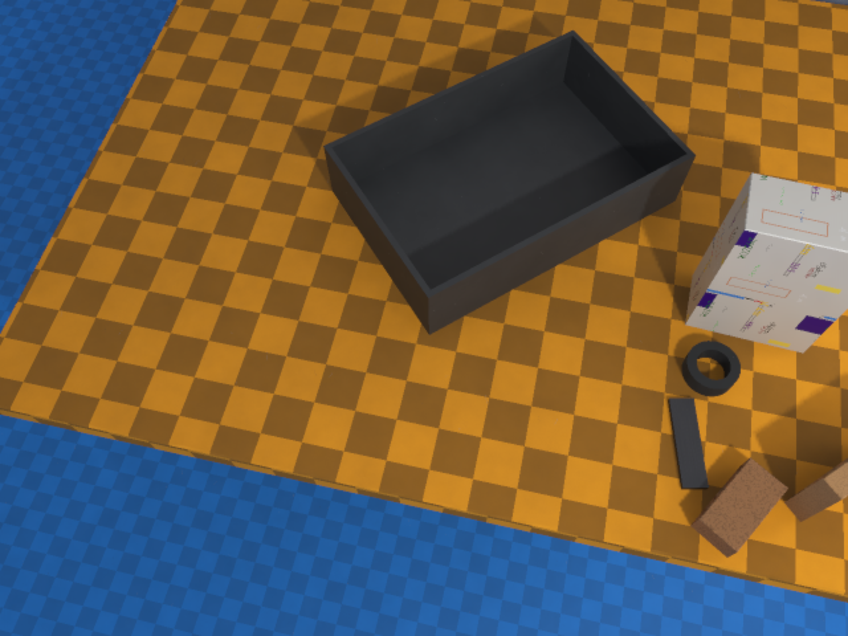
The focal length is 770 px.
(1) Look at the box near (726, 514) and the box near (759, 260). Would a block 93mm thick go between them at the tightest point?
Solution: yes
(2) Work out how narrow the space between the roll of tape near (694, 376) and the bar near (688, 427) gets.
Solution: ~10mm
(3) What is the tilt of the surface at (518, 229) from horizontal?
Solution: ~0°
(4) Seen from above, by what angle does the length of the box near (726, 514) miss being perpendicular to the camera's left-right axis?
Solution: ~47°
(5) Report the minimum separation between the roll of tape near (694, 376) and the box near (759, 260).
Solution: ~21mm
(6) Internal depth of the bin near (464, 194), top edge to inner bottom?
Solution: ~71mm
